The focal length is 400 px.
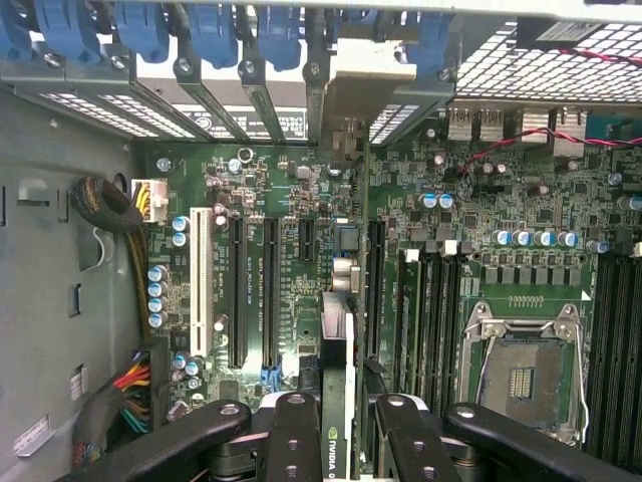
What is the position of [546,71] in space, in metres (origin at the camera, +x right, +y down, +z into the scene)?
(0.091, -0.070, 0.158)

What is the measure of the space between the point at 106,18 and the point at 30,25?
0.022 meters

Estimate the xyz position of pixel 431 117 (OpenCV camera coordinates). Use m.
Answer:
(0.059, -0.068, 0.209)

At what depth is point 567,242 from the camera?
232 mm

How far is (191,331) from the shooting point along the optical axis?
22.7 cm

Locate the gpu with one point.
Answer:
(337, 374)

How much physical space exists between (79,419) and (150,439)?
12.2 centimetres

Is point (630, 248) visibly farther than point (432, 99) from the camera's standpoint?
Yes

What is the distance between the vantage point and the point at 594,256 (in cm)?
24.2

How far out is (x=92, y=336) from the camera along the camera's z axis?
0.193 m

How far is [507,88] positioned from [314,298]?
15.0 cm

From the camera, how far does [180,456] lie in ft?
0.271

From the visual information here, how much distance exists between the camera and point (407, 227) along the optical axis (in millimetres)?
238

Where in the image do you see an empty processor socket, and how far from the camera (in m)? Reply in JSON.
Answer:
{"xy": [522, 378], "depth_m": 0.246}

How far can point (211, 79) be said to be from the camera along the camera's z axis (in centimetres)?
12.4

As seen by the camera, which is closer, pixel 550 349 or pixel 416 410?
pixel 416 410

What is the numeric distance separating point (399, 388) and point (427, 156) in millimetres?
142

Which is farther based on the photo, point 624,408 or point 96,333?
point 624,408

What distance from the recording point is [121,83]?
0.124 m
